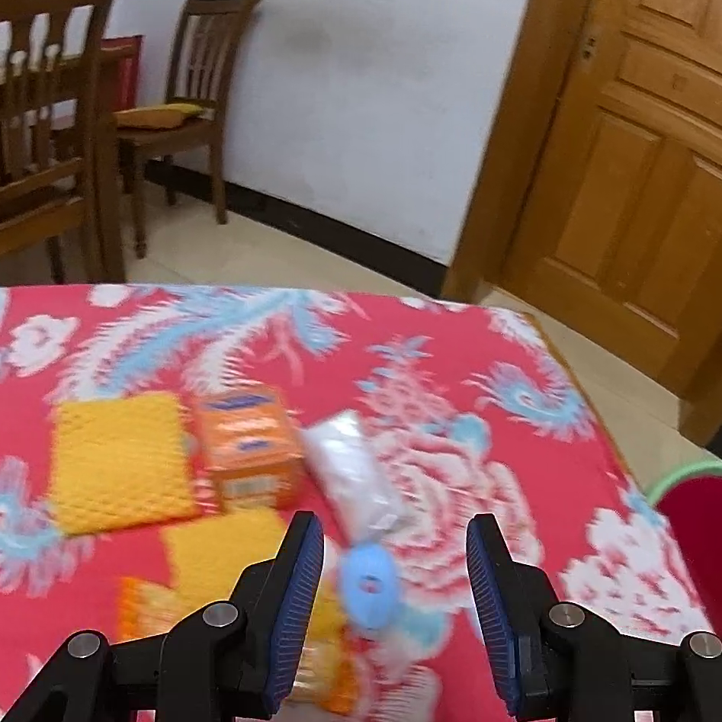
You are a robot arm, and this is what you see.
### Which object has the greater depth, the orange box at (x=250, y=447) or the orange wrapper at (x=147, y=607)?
orange box

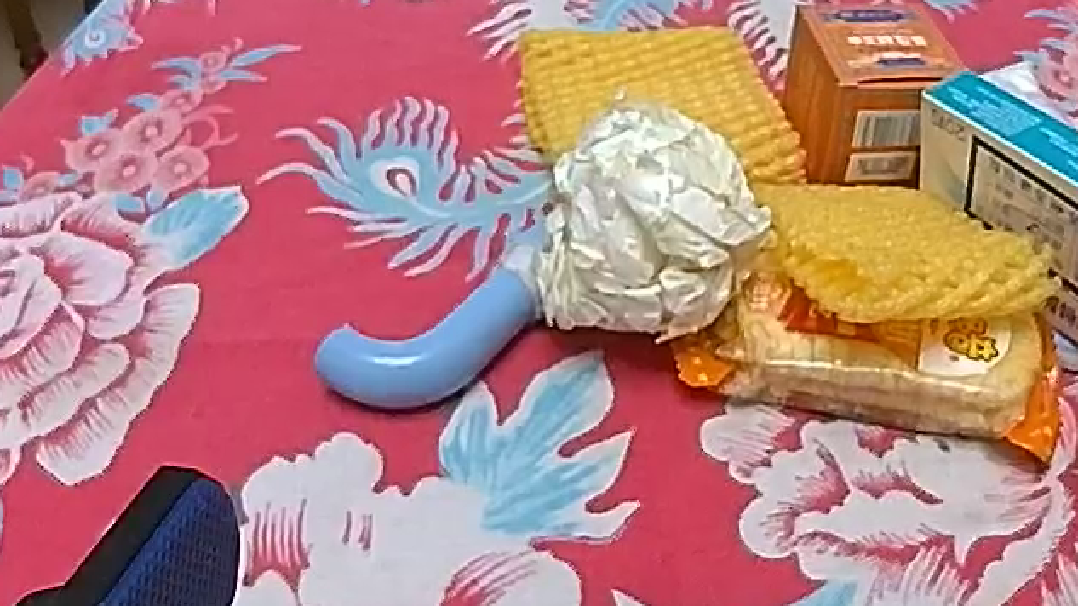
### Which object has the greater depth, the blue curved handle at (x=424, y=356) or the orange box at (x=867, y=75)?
orange box

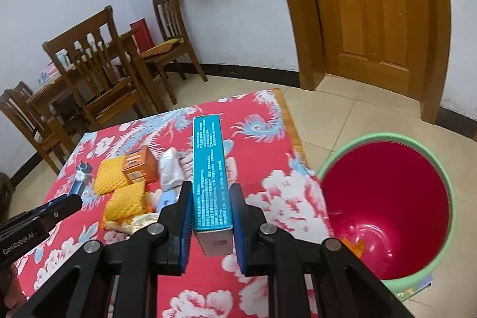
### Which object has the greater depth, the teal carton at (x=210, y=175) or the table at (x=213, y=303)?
table

